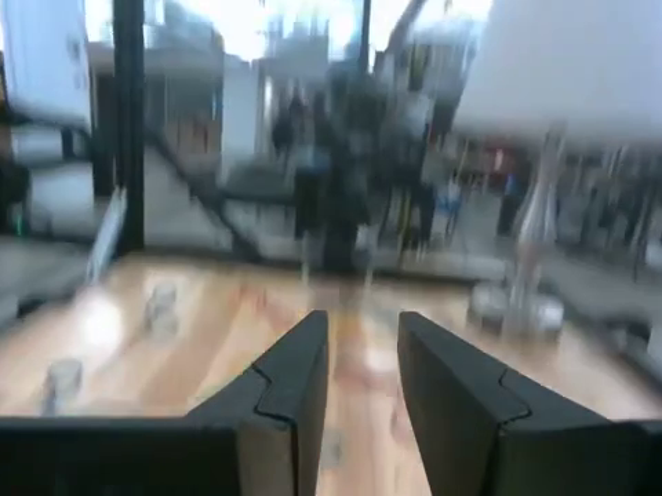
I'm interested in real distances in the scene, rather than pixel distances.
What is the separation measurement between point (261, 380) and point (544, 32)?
0.597m

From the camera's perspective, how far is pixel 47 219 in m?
0.808

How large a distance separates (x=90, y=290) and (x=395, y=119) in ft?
1.619

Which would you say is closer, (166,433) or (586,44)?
(166,433)

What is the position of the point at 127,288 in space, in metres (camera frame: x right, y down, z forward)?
(-0.294, 0.059, 0.640)

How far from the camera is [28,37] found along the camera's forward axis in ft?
10.131

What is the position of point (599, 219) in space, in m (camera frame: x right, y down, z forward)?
(2.416, -0.255, 4.057)

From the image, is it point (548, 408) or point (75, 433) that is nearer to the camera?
point (75, 433)

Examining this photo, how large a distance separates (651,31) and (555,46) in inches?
4.02

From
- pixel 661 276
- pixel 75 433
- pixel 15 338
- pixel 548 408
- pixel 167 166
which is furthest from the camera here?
pixel 661 276

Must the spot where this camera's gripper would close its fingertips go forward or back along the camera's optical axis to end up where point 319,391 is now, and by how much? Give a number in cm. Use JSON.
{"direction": "back", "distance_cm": 2.8}

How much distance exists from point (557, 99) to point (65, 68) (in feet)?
12.309

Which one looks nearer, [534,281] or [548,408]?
[548,408]

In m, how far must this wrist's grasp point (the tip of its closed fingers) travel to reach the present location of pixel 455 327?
0.555

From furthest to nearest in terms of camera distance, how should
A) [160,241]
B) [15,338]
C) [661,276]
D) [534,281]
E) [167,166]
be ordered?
[661,276], [160,241], [167,166], [534,281], [15,338]

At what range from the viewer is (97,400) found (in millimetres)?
393

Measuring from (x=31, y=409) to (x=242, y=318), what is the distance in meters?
0.258

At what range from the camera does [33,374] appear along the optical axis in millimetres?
420

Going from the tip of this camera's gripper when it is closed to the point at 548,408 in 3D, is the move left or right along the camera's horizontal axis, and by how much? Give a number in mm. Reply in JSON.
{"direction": "right", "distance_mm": 21}

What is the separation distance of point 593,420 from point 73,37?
410.4 centimetres

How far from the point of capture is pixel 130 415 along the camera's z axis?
0.379m

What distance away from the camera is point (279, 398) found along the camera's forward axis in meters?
0.064

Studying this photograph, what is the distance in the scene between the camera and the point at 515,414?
6.1 cm

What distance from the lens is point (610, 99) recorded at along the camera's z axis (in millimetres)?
516

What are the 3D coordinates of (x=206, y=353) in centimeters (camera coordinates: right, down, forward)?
(-13.8, 11.6, 49.1)

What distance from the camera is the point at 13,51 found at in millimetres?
3051

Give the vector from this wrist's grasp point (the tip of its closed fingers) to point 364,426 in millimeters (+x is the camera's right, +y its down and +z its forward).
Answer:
(21, 140, 290)
